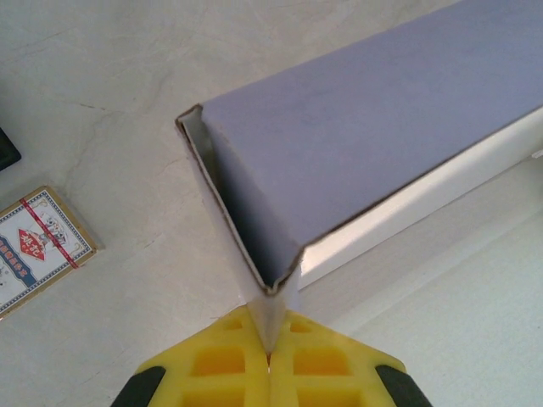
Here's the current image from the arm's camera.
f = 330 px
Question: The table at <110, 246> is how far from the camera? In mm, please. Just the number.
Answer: 252

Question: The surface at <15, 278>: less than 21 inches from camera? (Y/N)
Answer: Y

